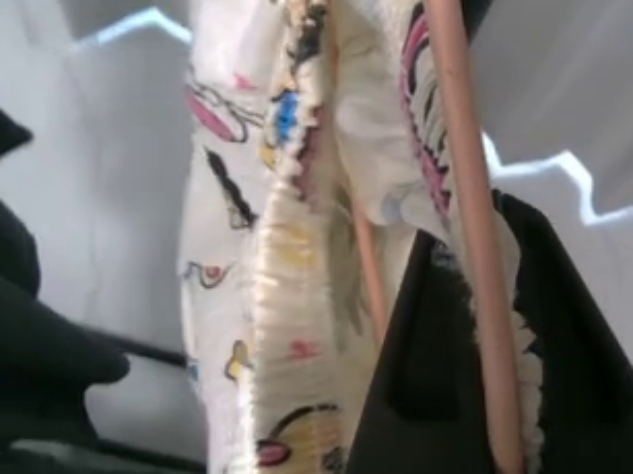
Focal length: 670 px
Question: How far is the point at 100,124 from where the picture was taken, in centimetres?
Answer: 119.8

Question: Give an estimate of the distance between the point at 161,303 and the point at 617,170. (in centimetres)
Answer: 81.7

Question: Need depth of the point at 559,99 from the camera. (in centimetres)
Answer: 102.7

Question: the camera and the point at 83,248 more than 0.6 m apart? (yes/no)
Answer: yes

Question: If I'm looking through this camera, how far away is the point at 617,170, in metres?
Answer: 1.136

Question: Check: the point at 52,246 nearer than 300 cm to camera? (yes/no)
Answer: yes

